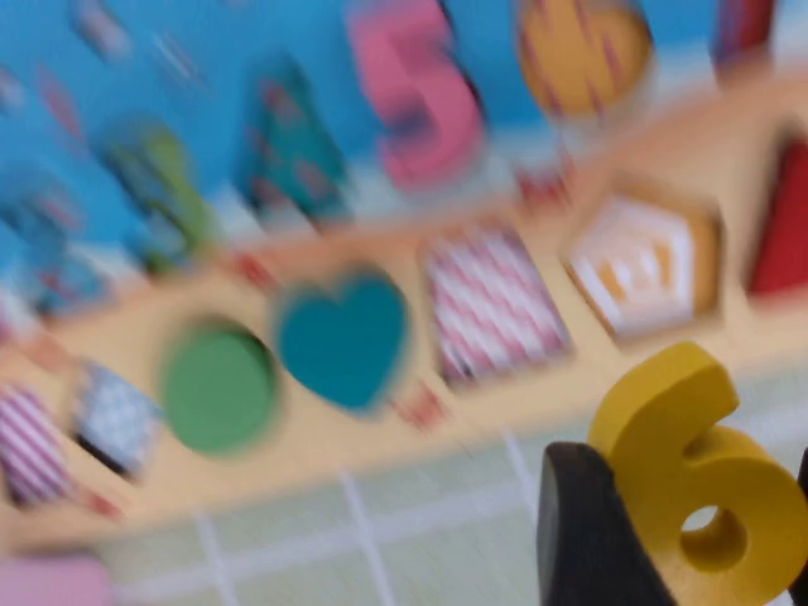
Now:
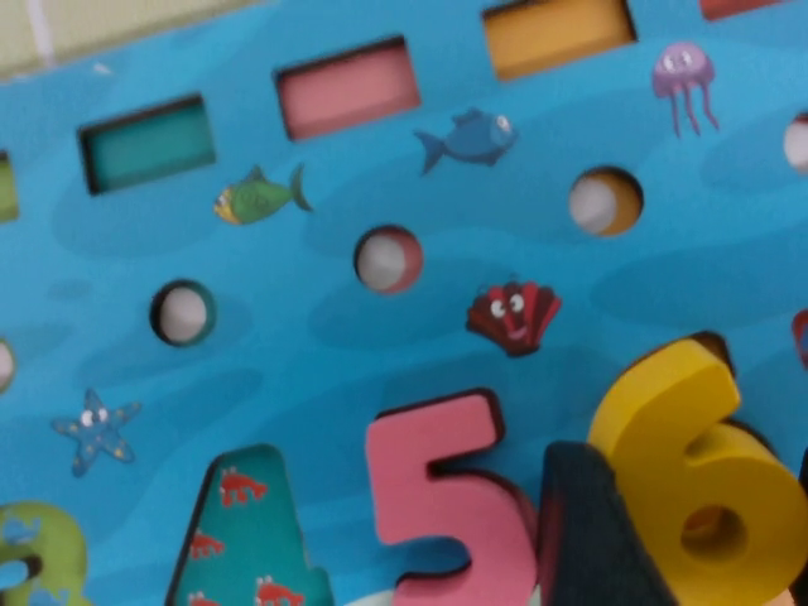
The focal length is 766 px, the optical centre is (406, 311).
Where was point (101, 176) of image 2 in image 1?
out of view
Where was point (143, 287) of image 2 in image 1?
out of view
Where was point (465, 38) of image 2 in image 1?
out of view
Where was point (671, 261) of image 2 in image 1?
out of view
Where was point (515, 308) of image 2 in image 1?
out of view
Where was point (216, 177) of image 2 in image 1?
out of view
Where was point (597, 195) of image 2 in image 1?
out of view
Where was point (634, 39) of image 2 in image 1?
out of view
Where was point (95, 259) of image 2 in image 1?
out of view
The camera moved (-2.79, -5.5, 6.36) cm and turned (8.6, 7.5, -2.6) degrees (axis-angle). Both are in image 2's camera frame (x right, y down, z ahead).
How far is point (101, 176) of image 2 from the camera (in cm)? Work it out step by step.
Match in image 1: out of view, so can't triangulate
Depth ≈ 14.8 cm
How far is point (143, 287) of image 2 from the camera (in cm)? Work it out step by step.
Match in image 1: out of view, so can't triangulate
Depth ≈ 14.1 cm
